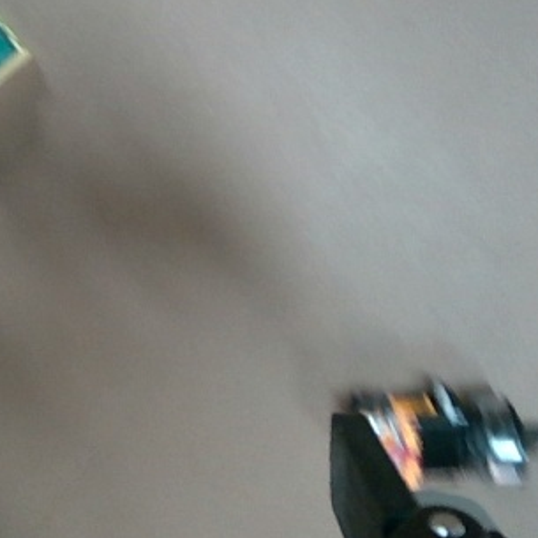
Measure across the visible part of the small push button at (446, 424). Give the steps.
Physical size ≈ 3.7 cm
Opposite edges: (444, 382), (449, 474)
Apparent size = √((449 − 444)² + (474 − 382)²) = 92 px
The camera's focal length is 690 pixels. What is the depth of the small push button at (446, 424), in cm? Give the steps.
Distance = focal length × physical size ÷ apparent size = 690 × 3.7 ÷ 92 = 27.8 cm
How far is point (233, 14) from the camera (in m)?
0.299
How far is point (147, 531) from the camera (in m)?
0.327
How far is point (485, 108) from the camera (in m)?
0.294
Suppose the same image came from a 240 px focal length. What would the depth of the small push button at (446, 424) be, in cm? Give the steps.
Distance = focal length × physical size ÷ apparent size = 240 × 3.7 ÷ 92 = 9.7 cm
